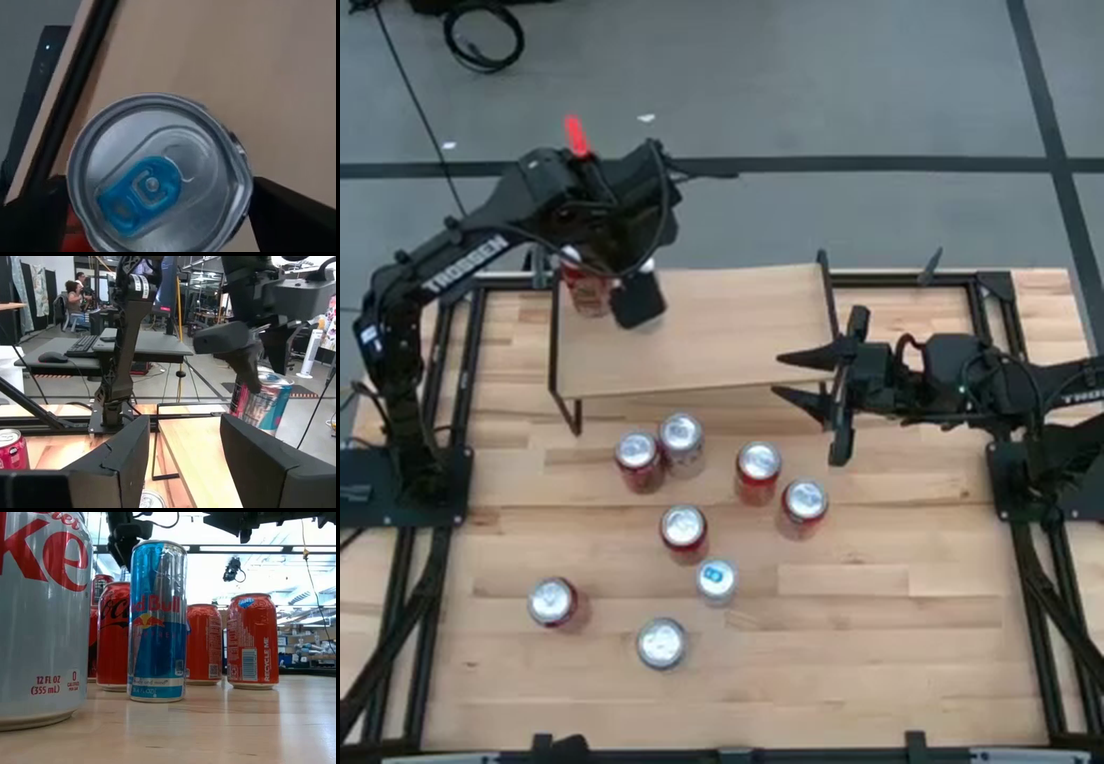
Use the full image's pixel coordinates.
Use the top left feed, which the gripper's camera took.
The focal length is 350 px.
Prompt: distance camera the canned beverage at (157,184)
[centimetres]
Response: Around 10.1 centimetres.

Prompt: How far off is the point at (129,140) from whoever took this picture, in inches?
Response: The camera is 4.1 inches from the point at (129,140).

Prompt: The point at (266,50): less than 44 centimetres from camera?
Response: Yes.

